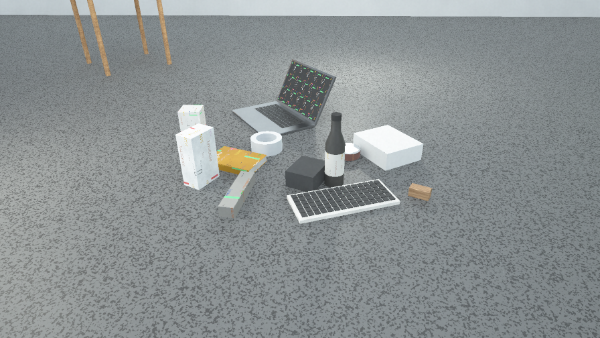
- the point at (237, 151) rearward offset from the bottle seen at (335, 153): 0.2 meters
- the point at (221, 151) rearward offset from the point at (546, 276): 0.5 meters
- the point at (336, 85) rearward offset from the box seen at (388, 147): 0.8 meters
- the point at (347, 173) distance from lens: 1.3 meters
